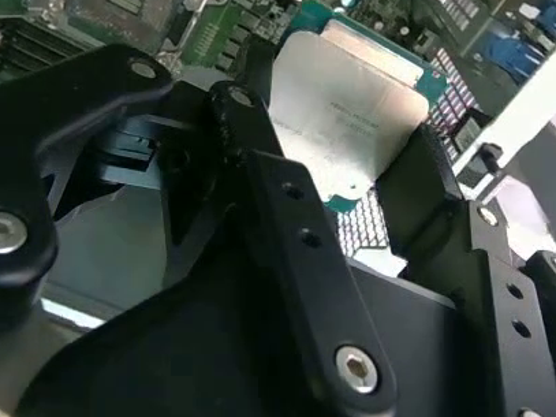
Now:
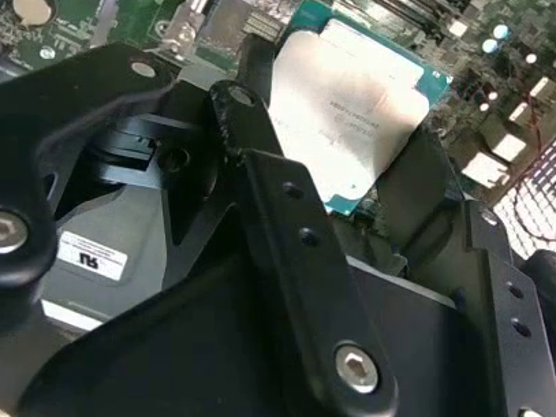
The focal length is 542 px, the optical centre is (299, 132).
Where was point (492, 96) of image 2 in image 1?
hidden
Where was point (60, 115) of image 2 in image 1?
on the gripper
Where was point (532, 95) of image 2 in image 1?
hidden
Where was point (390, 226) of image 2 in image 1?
on the gripper
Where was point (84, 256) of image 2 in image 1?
out of view
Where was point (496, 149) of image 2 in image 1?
hidden
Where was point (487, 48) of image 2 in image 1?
hidden
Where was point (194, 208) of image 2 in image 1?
on the gripper
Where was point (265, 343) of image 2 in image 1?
on the gripper
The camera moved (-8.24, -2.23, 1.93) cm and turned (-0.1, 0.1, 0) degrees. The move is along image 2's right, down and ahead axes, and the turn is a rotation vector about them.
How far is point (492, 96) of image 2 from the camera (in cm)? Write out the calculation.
Same point in image 1: hidden, so can't triangulate
Estimated depth: about 30.8 cm
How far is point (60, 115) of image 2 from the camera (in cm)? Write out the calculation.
Same point in image 1: it moves with the camera, so can't triangulate
Estimated depth: about 8.3 cm
